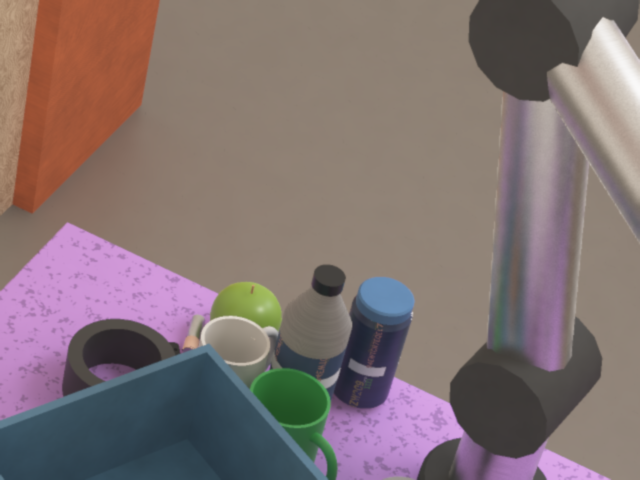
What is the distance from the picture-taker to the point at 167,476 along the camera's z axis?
1915mm

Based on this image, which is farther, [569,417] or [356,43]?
[356,43]

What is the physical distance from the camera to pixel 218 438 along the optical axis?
190.7 centimetres

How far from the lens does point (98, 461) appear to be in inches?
74.26

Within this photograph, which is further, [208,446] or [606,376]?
[606,376]

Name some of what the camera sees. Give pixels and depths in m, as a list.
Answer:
- battery [194,333]: 2.050 m

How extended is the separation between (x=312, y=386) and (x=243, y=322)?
0.093 meters

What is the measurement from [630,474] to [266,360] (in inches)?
49.57

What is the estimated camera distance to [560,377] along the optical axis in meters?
1.808

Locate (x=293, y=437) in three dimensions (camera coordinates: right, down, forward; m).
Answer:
(-0.024, 0.180, 1.875)

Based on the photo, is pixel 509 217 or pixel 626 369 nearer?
pixel 509 217

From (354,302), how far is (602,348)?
1351 millimetres

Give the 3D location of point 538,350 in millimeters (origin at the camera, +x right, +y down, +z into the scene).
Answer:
(190, 96, 1788)

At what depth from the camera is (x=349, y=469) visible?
1.971 meters

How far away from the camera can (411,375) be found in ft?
10.261

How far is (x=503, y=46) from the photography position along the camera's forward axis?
63.94 inches

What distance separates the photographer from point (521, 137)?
1.678m

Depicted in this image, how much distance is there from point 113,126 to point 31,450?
5.391ft
